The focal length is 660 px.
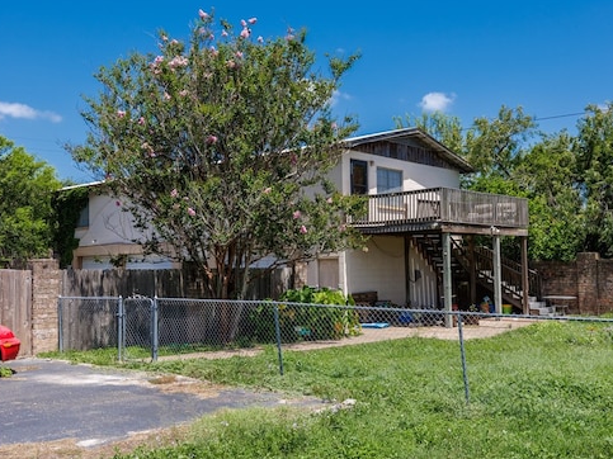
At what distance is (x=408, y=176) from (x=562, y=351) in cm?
1216

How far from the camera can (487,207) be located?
20673 mm

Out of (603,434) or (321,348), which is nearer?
(603,434)

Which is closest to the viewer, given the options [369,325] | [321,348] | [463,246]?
[321,348]

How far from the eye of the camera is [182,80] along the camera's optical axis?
44.9 feet

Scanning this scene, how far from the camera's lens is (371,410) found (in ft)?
23.8

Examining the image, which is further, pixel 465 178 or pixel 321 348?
pixel 465 178

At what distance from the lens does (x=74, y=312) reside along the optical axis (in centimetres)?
1355

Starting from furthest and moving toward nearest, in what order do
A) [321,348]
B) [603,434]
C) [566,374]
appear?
[321,348] → [566,374] → [603,434]

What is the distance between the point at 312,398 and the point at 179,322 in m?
7.40

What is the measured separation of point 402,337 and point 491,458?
9.65 metres

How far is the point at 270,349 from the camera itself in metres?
12.9

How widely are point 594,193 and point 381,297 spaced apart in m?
10.4

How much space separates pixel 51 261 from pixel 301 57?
6.71m

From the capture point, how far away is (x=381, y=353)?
40.6 ft

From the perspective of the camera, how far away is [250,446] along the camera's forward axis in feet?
19.4

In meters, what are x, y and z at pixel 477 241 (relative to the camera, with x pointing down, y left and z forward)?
(0.44, -6.26, 24.13)

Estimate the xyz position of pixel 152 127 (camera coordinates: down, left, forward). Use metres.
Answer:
(-2.14, 3.22, 13.83)

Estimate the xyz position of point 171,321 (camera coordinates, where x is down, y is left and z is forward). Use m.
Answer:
(2.08, 3.04, 14.95)

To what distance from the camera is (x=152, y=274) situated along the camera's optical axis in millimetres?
15590

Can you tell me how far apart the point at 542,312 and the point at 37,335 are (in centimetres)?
1576

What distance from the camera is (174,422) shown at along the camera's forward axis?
721cm

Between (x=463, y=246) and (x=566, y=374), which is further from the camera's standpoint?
(x=463, y=246)
